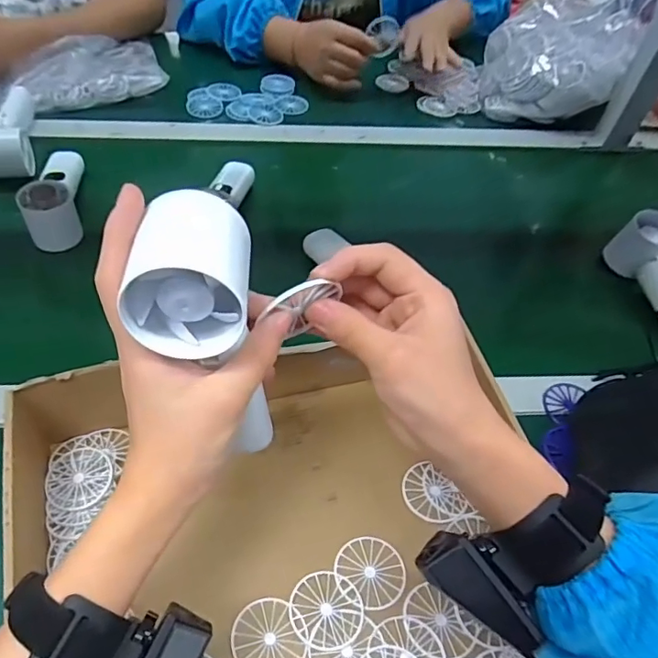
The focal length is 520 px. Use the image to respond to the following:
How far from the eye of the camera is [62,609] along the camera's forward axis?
20.9 centimetres

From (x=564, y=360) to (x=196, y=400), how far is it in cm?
89.2

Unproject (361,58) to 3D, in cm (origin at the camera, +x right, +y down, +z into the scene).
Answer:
(4.1, -37.7, 80.2)

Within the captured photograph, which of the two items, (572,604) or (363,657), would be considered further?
(363,657)

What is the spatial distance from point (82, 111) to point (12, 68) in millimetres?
118

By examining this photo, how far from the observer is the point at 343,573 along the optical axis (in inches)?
14.04

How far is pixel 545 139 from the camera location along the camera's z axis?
32.89 inches

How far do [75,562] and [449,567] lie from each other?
192mm

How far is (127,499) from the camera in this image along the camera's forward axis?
0.24 meters

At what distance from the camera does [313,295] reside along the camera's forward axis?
0.28 meters

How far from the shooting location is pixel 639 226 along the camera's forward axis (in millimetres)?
624

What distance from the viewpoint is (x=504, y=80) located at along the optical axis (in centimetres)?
83.8

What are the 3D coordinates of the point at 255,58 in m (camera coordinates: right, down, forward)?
(-0.124, -0.426, 0.889)

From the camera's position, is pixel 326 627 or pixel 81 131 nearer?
pixel 326 627

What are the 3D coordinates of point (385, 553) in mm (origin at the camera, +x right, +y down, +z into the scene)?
(41, 168, 371)

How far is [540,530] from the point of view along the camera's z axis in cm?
26.7

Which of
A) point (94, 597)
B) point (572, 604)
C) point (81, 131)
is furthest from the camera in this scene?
point (81, 131)

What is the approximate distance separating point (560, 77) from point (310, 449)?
2.198ft

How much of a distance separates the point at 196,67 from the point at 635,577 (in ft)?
3.00

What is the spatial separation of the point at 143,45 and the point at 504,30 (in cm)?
55.9

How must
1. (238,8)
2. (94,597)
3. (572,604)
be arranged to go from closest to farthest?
(94,597) → (572,604) → (238,8)

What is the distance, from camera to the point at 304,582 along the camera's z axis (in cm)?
34.8
